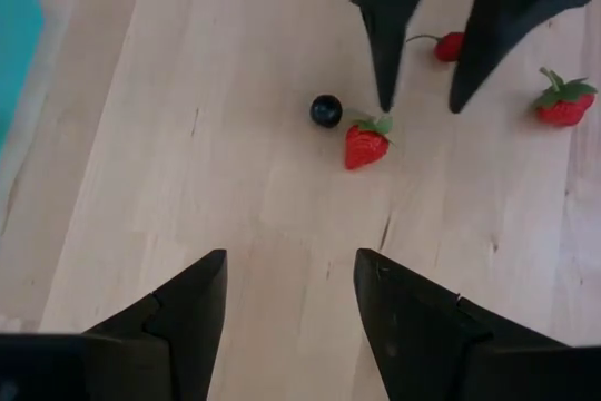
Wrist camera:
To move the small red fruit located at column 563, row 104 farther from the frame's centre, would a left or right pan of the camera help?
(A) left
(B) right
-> (A)
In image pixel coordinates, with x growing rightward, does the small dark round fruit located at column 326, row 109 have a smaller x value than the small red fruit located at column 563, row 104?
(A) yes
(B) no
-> (A)
